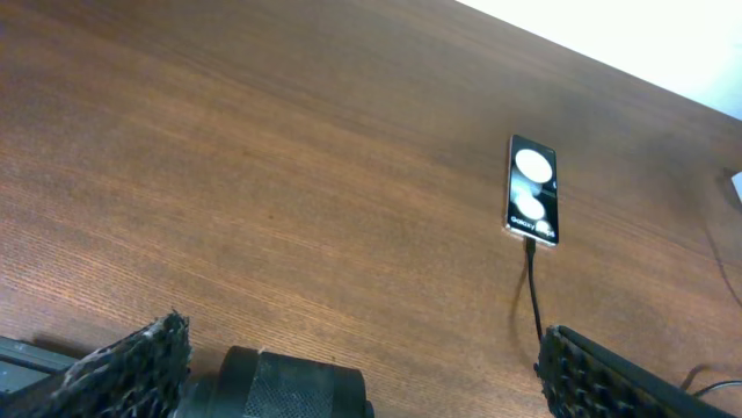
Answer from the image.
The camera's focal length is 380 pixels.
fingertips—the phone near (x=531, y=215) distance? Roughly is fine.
About 43 centimetres straight-line.
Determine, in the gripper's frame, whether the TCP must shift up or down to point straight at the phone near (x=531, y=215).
Move the gripper down.
